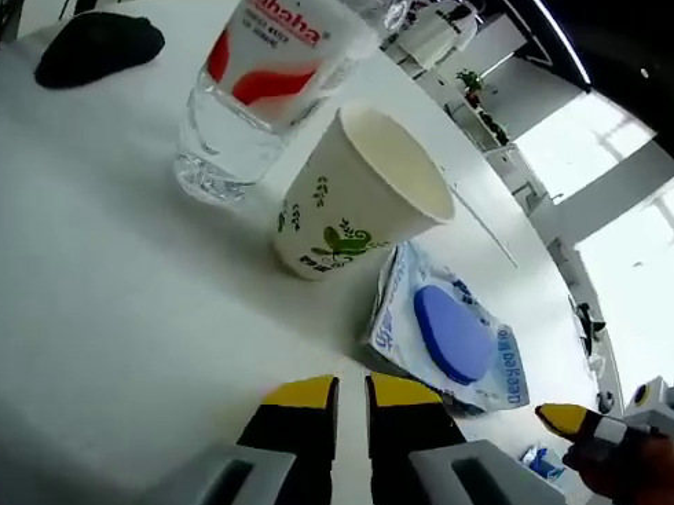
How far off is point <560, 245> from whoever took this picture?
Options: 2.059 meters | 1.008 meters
2.059 meters

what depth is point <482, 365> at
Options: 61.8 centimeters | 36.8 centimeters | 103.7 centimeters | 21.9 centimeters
21.9 centimeters

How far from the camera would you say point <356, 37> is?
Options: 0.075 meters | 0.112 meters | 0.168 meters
0.075 meters

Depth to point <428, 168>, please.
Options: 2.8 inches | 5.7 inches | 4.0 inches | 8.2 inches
5.7 inches

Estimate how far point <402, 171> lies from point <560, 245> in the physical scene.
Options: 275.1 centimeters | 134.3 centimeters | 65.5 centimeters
275.1 centimeters

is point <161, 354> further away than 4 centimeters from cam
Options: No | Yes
Yes

